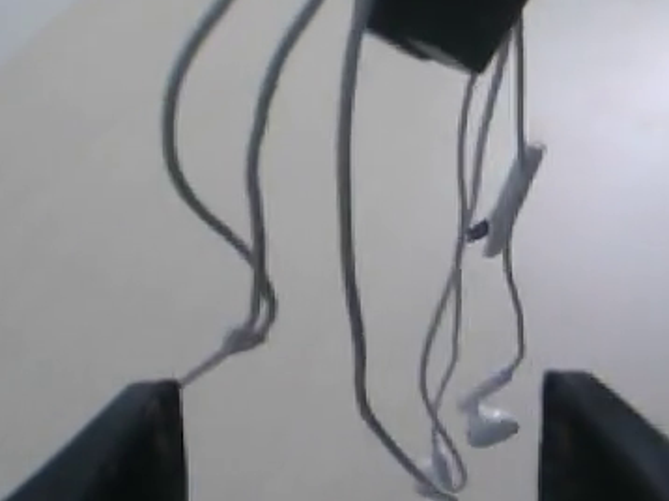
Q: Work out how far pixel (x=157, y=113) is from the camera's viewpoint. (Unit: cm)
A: 77.4 centimeters
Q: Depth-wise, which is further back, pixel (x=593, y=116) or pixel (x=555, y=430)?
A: pixel (x=593, y=116)
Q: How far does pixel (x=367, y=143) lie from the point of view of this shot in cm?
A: 71.2 centimeters
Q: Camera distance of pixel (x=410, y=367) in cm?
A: 55.5 centimeters
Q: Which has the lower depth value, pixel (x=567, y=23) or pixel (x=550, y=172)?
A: pixel (x=550, y=172)
